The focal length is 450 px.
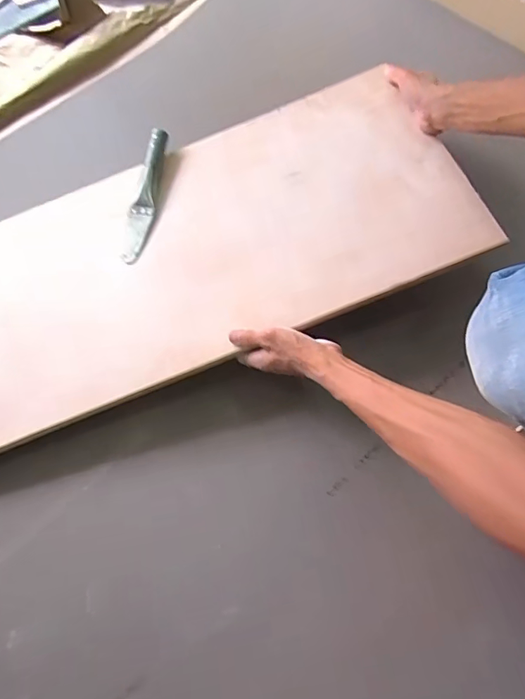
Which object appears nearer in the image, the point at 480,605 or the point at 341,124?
the point at 480,605

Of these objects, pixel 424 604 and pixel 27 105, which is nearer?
pixel 424 604

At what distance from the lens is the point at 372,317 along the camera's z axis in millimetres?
655

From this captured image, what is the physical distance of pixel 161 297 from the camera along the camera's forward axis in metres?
0.58

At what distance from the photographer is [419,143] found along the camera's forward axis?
0.64m

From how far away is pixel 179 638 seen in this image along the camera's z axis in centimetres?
51.5

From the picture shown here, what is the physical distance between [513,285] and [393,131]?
19.23 inches

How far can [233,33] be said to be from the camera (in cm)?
94.5

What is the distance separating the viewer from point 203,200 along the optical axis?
643mm

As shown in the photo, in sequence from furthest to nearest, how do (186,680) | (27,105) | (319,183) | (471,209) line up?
(27,105)
(319,183)
(471,209)
(186,680)

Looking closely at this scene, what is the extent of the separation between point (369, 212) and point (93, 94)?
2.025 feet

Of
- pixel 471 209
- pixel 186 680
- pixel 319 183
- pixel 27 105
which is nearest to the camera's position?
pixel 186 680

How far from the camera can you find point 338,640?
0.51 metres

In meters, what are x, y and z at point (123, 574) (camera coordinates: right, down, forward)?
(-0.165, 0.267, 0.532)

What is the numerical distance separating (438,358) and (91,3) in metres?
0.93

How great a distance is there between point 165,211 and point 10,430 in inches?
14.16

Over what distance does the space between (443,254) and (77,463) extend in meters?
0.55

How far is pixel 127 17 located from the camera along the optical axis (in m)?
0.86

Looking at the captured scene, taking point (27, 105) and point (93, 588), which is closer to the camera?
point (93, 588)

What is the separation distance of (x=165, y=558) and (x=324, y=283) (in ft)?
1.28

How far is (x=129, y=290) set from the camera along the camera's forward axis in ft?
1.99

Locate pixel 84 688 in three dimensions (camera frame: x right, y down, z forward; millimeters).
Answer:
(-199, 380, 502)

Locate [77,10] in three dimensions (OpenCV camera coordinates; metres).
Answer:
(-0.356, -0.654, 0.863)
